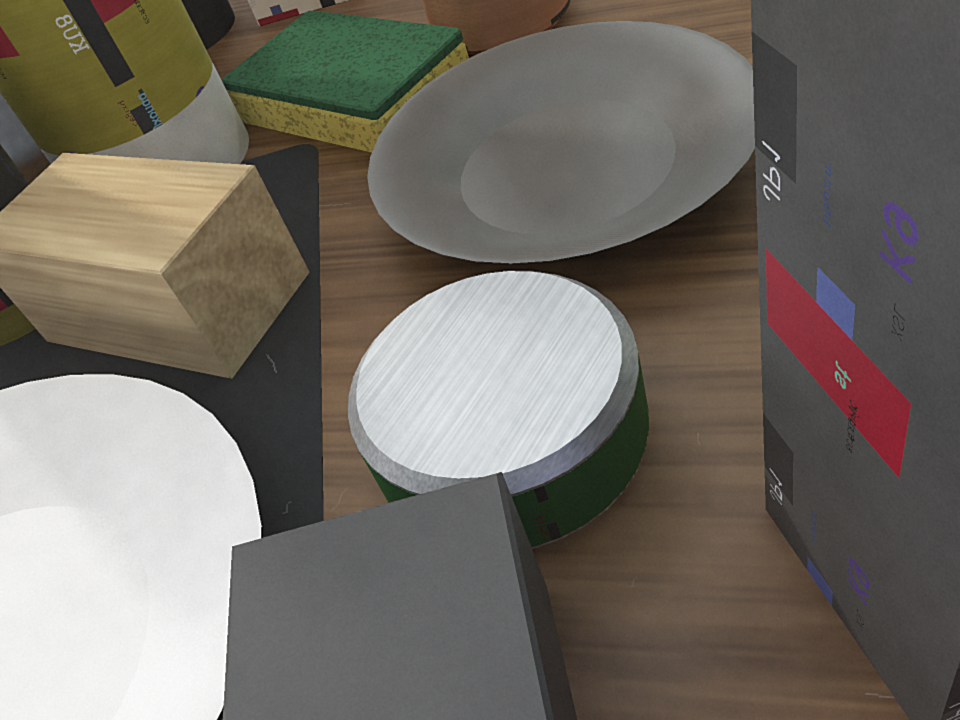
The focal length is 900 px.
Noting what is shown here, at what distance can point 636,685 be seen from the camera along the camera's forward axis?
0.717 ft

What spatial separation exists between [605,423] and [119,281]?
0.580 ft

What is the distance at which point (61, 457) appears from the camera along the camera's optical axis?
1.009 ft

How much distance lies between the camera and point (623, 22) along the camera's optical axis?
1.281ft

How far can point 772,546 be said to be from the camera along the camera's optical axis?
0.768 feet

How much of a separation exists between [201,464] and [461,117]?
7.63 inches

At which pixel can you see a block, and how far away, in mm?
[150, 259], 297 mm

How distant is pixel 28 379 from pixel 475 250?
18.9 cm

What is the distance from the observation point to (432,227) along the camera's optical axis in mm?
335

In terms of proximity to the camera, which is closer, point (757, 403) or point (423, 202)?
point (757, 403)

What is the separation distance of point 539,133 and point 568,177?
0.118ft

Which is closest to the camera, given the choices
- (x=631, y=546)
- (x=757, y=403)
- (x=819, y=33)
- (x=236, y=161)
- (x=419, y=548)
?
(x=819, y=33)

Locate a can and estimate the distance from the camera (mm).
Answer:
(506, 398), 244 mm

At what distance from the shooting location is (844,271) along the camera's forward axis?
14.4 centimetres

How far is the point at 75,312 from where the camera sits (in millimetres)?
339

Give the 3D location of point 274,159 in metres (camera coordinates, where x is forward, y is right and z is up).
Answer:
(0.426, -0.097, 0.095)

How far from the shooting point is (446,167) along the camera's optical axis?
1.227 ft

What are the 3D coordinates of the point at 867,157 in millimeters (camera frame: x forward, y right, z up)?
(124, 54, 28)

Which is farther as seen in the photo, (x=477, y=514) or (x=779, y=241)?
(x=477, y=514)
